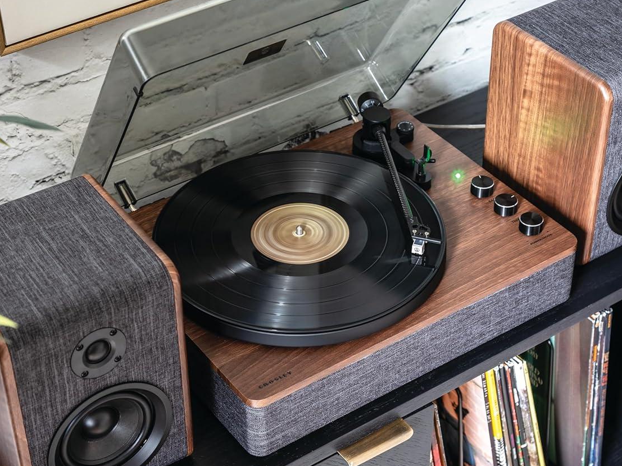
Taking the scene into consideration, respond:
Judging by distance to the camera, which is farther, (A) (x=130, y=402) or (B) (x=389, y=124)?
(B) (x=389, y=124)

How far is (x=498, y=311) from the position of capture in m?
1.11

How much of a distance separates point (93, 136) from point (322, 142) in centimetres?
36

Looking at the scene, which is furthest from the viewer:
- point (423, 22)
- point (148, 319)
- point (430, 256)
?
point (423, 22)

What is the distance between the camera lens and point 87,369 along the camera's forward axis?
0.85 metres

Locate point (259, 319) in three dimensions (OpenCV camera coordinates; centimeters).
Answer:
(-6, 9, 100)

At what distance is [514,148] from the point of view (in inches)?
48.6

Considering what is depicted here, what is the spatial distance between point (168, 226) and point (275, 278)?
0.16m

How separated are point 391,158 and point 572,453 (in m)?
0.63

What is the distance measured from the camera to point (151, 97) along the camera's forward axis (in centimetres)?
102

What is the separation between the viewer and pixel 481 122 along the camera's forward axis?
5.11ft

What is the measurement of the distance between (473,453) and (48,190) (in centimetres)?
80

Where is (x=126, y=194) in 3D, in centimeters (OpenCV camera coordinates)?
(-24, -5, 118)

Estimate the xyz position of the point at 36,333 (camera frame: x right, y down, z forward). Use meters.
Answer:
(-0.24, 0.09, 0.79)

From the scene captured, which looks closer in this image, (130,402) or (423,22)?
(130,402)

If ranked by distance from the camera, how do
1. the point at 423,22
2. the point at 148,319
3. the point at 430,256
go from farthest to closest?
the point at 423,22, the point at 430,256, the point at 148,319

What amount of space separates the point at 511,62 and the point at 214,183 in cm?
41

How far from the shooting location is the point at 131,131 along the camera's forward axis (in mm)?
1081

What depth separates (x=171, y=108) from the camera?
108 centimetres

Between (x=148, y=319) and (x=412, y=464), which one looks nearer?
(x=148, y=319)

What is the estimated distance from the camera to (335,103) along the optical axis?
137cm

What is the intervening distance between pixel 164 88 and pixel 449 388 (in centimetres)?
49

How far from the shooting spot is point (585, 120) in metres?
1.10
